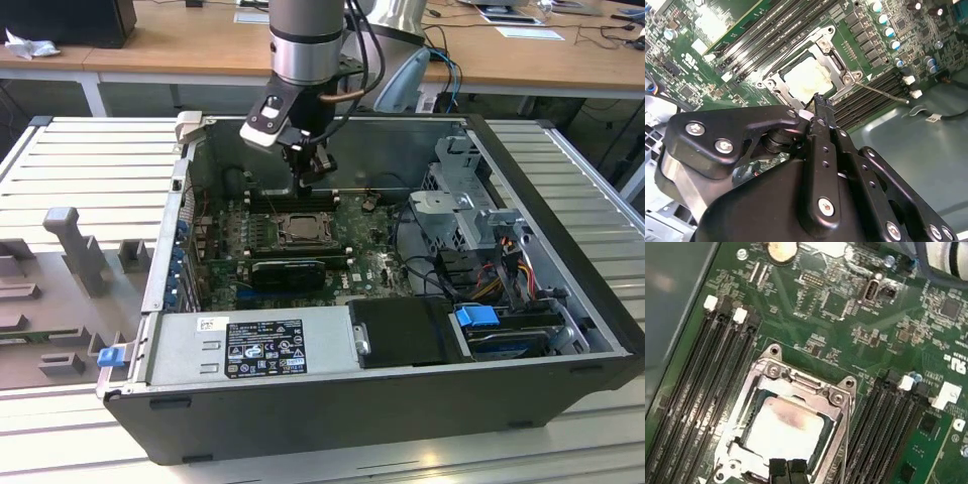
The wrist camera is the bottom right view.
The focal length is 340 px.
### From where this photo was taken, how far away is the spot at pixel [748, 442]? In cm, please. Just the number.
23

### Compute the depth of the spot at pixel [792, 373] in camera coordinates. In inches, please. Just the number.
9

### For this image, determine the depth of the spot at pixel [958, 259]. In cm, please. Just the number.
26

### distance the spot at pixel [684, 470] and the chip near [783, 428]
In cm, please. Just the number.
7

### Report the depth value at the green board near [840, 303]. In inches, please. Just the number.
9

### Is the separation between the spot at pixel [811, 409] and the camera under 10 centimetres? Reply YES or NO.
NO.

